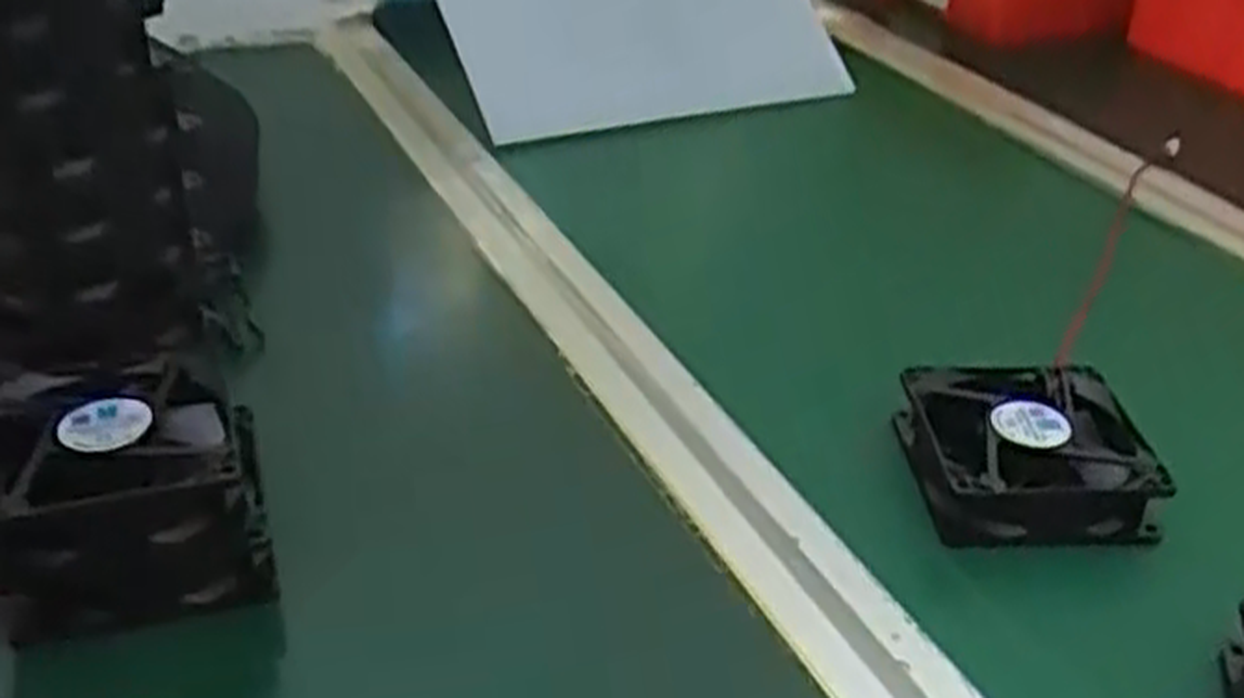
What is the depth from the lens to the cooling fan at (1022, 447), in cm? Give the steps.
Edge pixels: (910, 470), (1166, 466)
Actual size across the line of sight ≈ 9.5 cm
Size in pixels = √((1166 - 910)² + (470 - 466)²) = 256 px
Focal length ≈ 1250 px
Distance from the camera = focal length · actual size / size in pixels = 1250 · 9.5 / 256 = 46.4 cm
